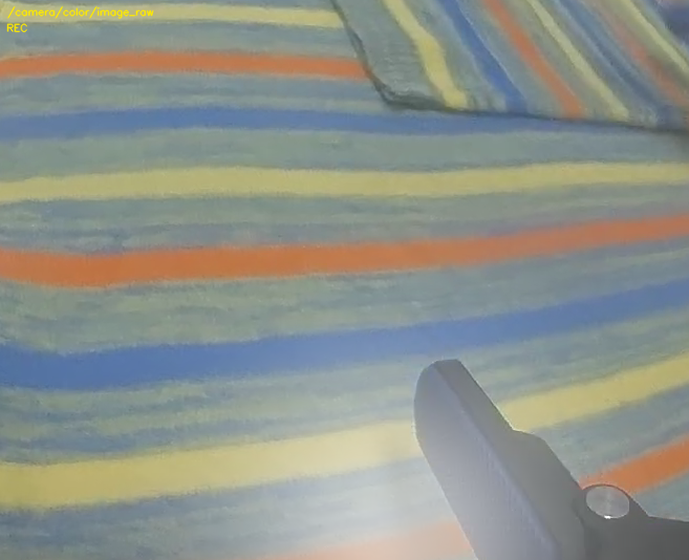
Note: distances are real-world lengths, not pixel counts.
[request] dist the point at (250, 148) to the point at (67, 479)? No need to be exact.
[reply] 11 centimetres
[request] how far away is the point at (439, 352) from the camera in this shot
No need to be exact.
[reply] 17 centimetres
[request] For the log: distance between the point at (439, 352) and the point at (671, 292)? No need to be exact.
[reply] 10 centimetres
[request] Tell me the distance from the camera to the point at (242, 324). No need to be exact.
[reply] 16 centimetres
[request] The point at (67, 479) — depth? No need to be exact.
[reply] 12 centimetres
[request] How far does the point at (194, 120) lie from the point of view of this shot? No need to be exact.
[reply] 19 centimetres
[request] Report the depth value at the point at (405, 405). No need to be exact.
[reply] 16 centimetres
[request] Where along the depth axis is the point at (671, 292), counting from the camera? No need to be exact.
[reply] 21 centimetres
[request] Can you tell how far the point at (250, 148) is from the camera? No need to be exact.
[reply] 19 centimetres
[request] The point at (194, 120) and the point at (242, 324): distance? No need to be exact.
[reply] 7 centimetres
